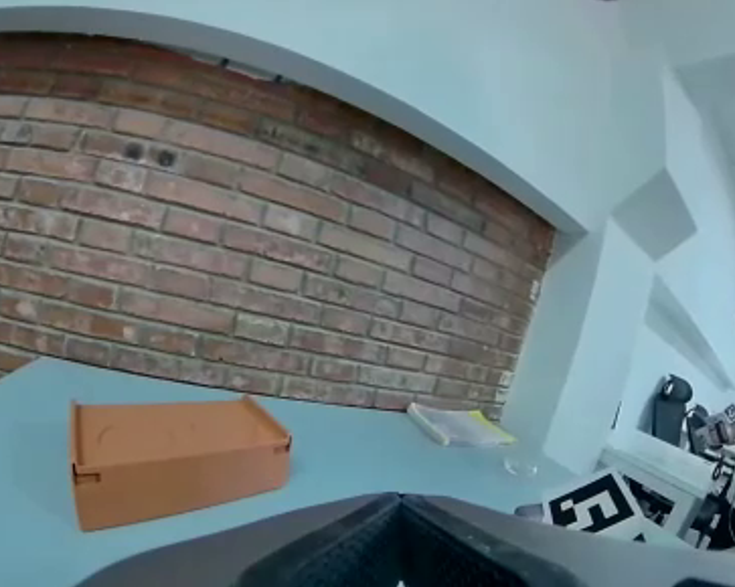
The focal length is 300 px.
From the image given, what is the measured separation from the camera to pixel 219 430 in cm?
32.5

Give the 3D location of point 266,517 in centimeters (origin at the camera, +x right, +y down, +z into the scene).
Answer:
(-12.1, 24.9, 28.3)

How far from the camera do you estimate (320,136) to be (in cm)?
65.6

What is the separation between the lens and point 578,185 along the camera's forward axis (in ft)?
2.483

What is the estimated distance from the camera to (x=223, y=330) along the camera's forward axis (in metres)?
0.612

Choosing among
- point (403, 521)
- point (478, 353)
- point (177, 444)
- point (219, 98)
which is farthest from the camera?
point (478, 353)

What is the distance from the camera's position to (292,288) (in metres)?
0.658

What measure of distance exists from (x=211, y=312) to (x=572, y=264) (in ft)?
3.217

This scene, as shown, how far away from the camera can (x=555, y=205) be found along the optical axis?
0.736m

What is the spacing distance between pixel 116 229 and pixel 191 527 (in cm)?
56.4

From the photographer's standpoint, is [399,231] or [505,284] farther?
[505,284]

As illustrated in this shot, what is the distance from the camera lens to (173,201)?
564 mm

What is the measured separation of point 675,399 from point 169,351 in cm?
259.6

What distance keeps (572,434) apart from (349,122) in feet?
3.498

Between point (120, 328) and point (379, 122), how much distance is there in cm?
71.8

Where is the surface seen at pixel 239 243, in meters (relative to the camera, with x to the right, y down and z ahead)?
(-0.260, -0.106, 0.615)

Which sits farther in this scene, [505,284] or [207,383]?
[505,284]

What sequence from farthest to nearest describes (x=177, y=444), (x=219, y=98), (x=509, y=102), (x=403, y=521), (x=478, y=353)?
1. (x=478, y=353)
2. (x=509, y=102)
3. (x=219, y=98)
4. (x=177, y=444)
5. (x=403, y=521)

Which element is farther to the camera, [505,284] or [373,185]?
[505,284]

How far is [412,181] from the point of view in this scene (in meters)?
0.737

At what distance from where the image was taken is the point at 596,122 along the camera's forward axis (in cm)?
78.0

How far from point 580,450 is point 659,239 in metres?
0.778

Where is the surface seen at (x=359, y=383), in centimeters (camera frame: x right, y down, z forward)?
(-2.1, 21.9, 72.3)
